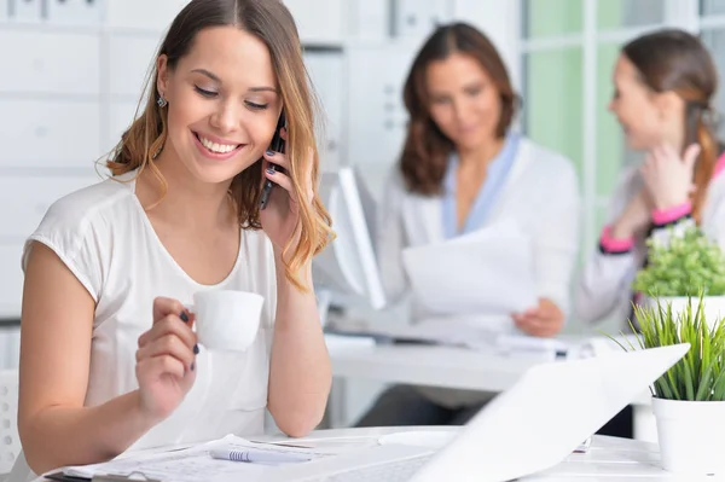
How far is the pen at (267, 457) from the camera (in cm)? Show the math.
Edges: (209, 453), (310, 459)
True span across the line of sight ≈ 12.3 cm
Apparent span = √((310 − 209)² + (459 − 453)²) = 101 px
Focal length ≈ 1150 px
Depth = focal length × true span ÷ apparent span = 1150 × 12.3 ÷ 101 = 140.0 cm
